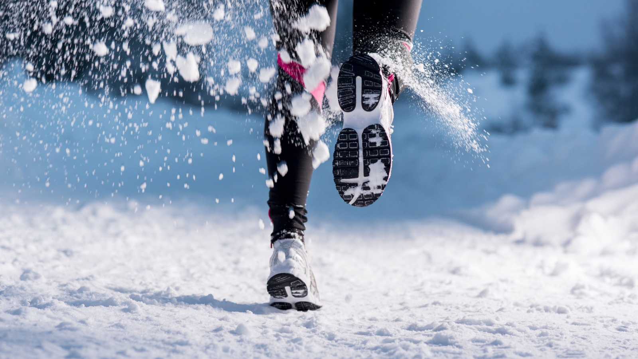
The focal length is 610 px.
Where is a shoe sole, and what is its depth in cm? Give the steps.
Location: (364, 143)
Opposite edges: (359, 55), (362, 206)
Size in pixels = √((362 - 359)² + (206 - 55)²) = 151 px
Physical size ≈ 26.0 cm
Depth = focal length · physical size / size in pixels = 610 · 26.0 / 151 = 105.0 cm
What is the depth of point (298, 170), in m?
1.159
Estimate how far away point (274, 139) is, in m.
1.167
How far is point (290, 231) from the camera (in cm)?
117.7
